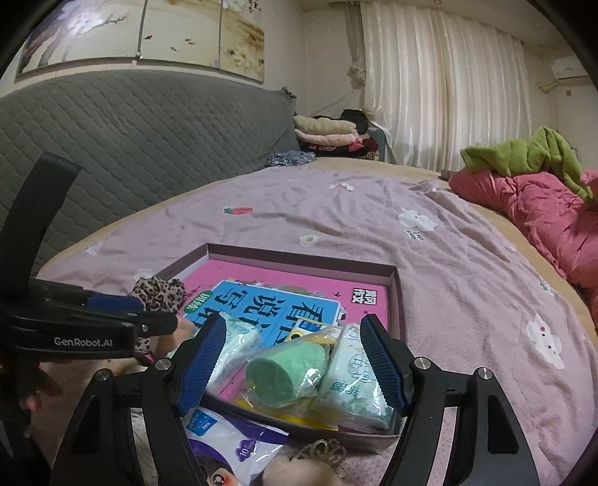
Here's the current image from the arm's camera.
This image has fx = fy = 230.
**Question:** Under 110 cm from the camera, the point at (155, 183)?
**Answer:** Yep.

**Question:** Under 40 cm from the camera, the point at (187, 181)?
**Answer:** Nope.

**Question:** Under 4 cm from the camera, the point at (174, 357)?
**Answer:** Nope.

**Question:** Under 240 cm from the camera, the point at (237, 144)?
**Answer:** Yep.

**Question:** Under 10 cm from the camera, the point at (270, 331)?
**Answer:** Nope.

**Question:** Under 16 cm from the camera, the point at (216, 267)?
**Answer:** Nope.

